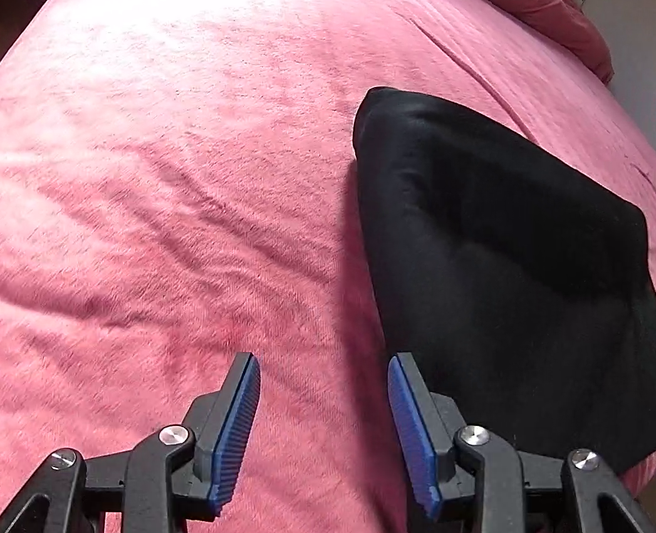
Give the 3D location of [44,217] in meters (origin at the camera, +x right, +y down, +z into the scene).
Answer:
(-0.161, -0.027, 0.175)

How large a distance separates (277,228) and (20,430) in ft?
0.586

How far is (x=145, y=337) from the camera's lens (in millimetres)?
170

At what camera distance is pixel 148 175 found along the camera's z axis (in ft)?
0.700

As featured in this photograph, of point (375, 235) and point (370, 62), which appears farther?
point (370, 62)

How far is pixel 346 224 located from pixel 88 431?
0.188 m

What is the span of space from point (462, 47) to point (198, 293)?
56.2 cm

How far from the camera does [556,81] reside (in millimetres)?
682

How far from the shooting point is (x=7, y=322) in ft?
0.465

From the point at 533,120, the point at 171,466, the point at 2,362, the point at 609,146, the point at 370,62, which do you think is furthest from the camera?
the point at 609,146

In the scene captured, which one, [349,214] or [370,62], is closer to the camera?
[349,214]

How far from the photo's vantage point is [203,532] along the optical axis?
0.445ft

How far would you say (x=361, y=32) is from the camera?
408 mm

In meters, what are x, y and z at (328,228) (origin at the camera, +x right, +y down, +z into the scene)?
(0.000, -0.023, 0.236)

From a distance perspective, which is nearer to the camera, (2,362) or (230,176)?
(2,362)

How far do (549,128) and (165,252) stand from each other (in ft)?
1.806

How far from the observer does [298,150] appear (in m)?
0.260

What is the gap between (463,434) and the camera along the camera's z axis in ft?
0.255

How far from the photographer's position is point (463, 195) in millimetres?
217

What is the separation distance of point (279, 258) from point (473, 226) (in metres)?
0.115

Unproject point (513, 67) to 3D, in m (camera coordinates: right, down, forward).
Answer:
(0.343, -0.363, 0.582)

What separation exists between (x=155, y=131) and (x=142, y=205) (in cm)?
6.3

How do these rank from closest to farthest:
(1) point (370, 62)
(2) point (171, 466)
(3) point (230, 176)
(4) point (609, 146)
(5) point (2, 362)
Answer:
1. (2) point (171, 466)
2. (5) point (2, 362)
3. (3) point (230, 176)
4. (1) point (370, 62)
5. (4) point (609, 146)
